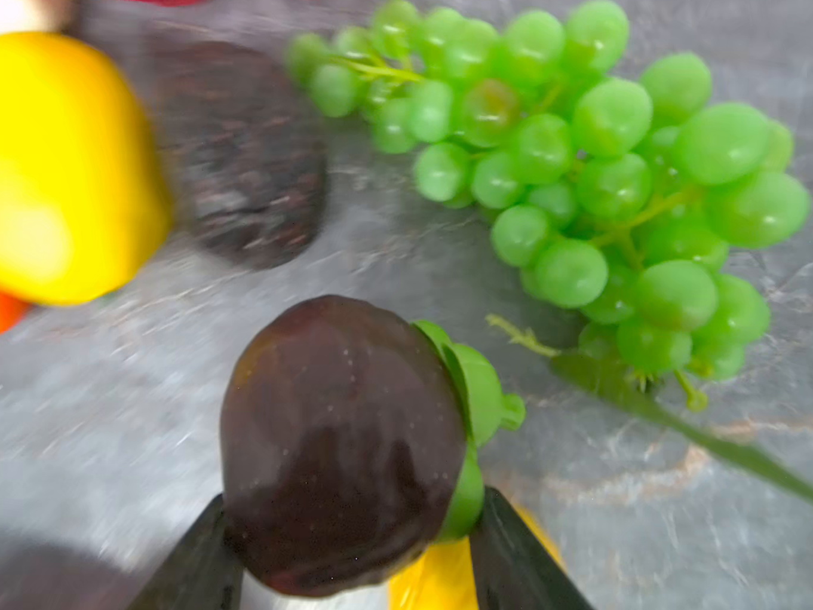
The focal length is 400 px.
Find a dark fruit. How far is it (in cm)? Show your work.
Location: (340, 421)
Edge pixels: (221, 452), (464, 438)
Apparent size = √((464 - 221)² + (452 - 438)²) = 243 px
Physical size ≈ 4.7 cm
Distance from the camera = focal length · physical size / apparent size = 400 · 4.7 / 243 = 7.7 cm
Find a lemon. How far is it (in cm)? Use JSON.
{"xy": [38, 189], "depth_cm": 11.2}
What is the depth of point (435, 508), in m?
0.074
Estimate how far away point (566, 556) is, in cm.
14.8
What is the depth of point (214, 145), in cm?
11.1
